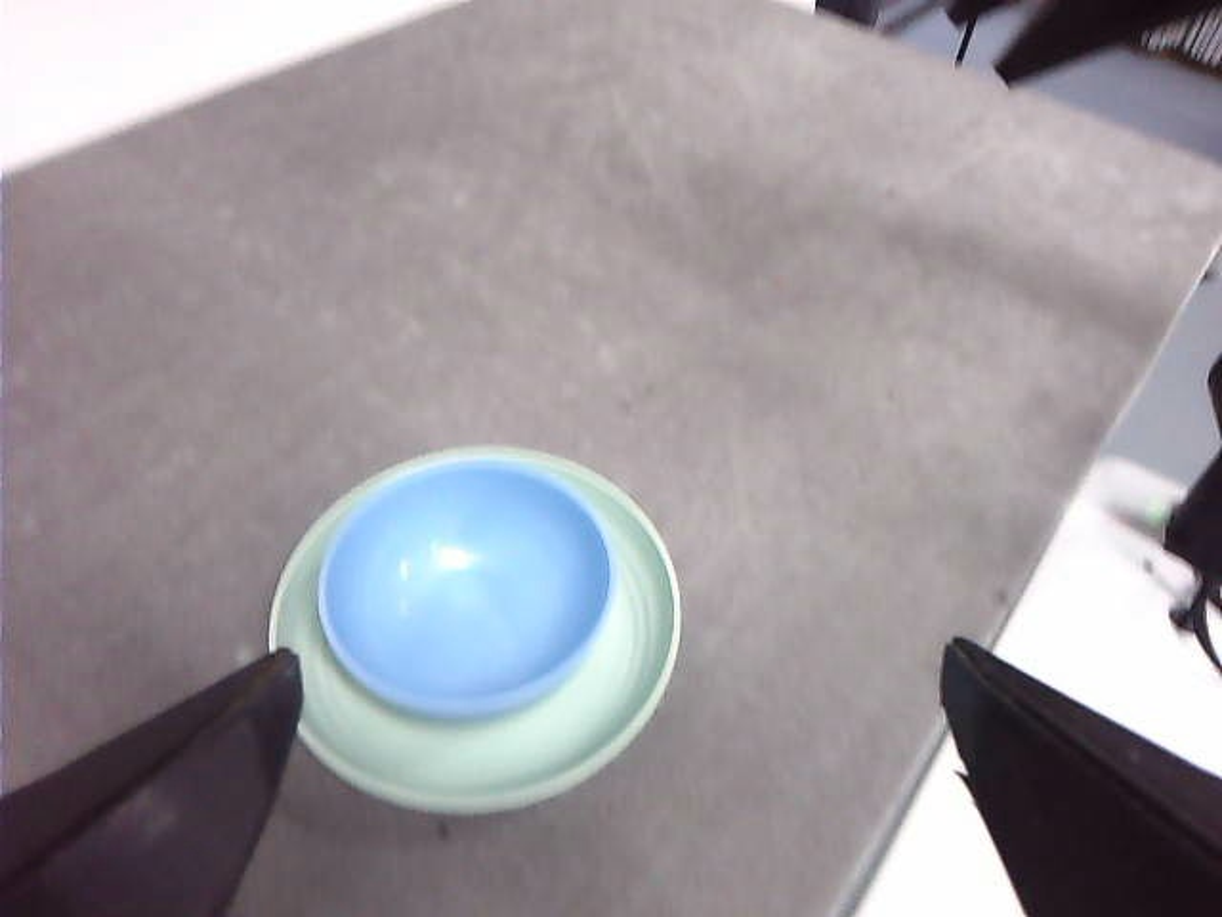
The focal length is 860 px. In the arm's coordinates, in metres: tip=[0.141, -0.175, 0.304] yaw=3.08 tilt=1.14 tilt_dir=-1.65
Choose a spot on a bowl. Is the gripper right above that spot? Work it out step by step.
Bowl: pixel (463, 583)
Where the gripper would land: below the picture
Gap right in the picture ~ -0.079 m
Gap up in the picture ~ 0.216 m
Picture right, in the arm's axes = (cos(yaw), sin(yaw)) = (cos(3.08), sin(3.08)) = (-0.998, 0.062)
Picture up, in the arm's axes = (-sin(yaw), cos(yaw)) = (-0.062, -0.998)
Move = gap right * picture right + gap up * picture up = -0.079 * (-0.998, 0.062) + 0.216 * (-0.062, -0.998) = (0.065, -0.220) m
Target = tip + move = (0.141, -0.175) + (0.065, -0.220) = (0.206, -0.395) m
Distance to move = sqrt(0.065**2 + (-0.220)**2) = 0.229 m
Lined up (within 0.02 m)? 0.229 >= 0.02, so no
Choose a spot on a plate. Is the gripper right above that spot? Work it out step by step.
Plate: pixel (640, 633)
Where the gripper would land: below the picture
Gap right in the picture ~ 0.016 m
Gap up in the picture ~ 0.184 m
Picture right, in the arm's axes = (cos(yaw), sin(yaw)) = (cos(3.08), sin(3.08)) = (-0.998, 0.062)
Picture up, in the arm's axes = (-sin(yaw), cos(yaw)) = (-0.062, -0.998)
Move = gap right * picture right + gap up * picture up = 0.016 * (-0.998, 0.062) + 0.184 * (-0.062, -0.998) = (-0.027, -0.183) m
Target = tip + move = (0.141, -0.175) + (-0.027, -0.183) = (0.114, -0.358) m
Distance to move = sqrt((-0.027)**2 + (-0.183)**2) = 0.185 m
Lined up (within 0.02 m)? 0.185 >= 0.02, so no
